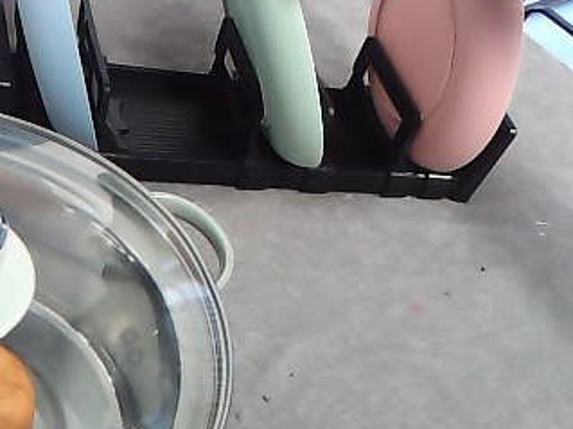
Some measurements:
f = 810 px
Operator: What's the length of the vector from the point at 537,318 to the pink plate near 449,49? Measure in cm.
Robot: about 22.1 cm
Operator: How much further away from here is the point at 191,2 than the point at 385,273? Measure in cm.
Robot: about 17.4 cm
Operator: Let me know the depth of the pink plate near 449,49. Measure in cm.
Robot: about 61.3 cm
Operator: Has the point at 537,318 got more than 30 cm of space between it and the camera? Return a boolean.
Robot: true
Operator: Compute the depth of the point at 85,367 in camera coordinates. Measure in cm.
Robot: about 42.2 cm
Operator: What's the range from the camera to the point at 403,20? Measure in cm.
Robot: about 67.9 cm
Operator: What depth does the camera see the point at 421,307 at? Measure in cm.
Robot: about 61.8 cm
